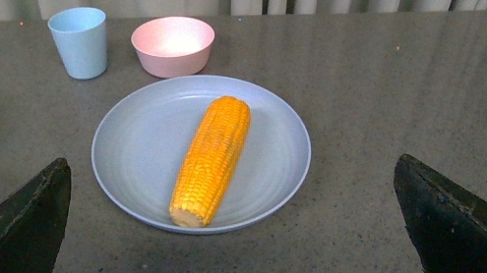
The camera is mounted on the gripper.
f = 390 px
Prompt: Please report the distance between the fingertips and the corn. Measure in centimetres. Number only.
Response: 25.9

